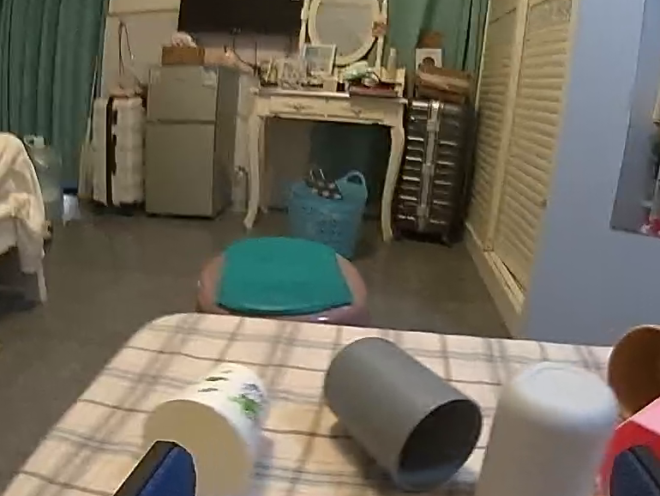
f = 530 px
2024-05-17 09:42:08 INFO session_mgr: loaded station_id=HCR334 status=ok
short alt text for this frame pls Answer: Cups on a checked tablecloth in a bedroom-like room
Along its longest axis, how long is the dark grey cup seen at <404, 413>? Measure in cm. Answer: Judging from the image, the dark grey cup seen at <404, 413> is about 11.6 centimetres long.
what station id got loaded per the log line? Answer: The log line gives the station id as HCR334.
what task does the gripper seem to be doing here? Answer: Probably picking up or sorting cups
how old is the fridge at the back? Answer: Can't tell from the photo
Planning a pinch grasp: is the dark grey cup seen at <404, 413> narrower than the 4.4 centimetres finger gap? Answer: No.
